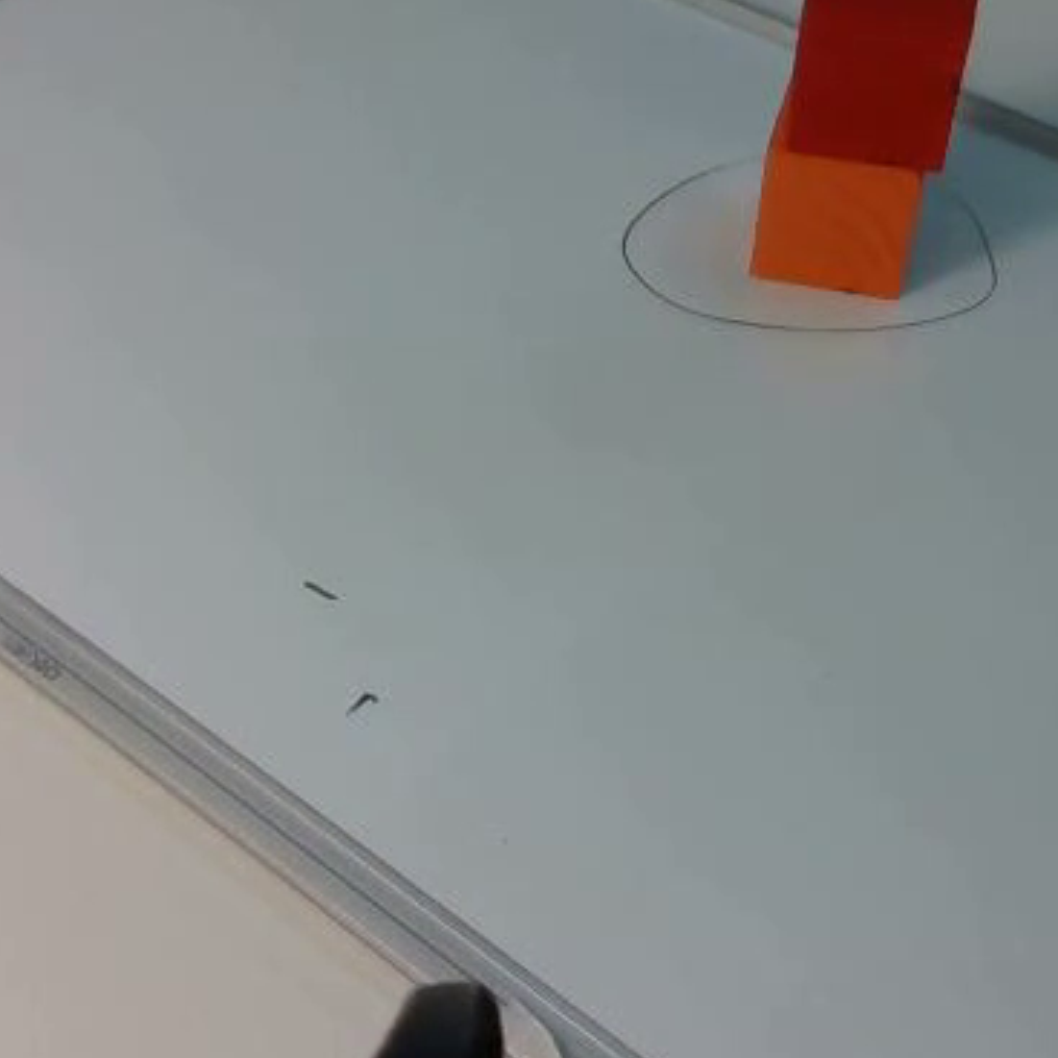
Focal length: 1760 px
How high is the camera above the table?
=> The camera is at 389 mm.
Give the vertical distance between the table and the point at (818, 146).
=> Its height is 57 mm.
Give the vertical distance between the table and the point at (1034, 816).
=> Its height is 0 mm.
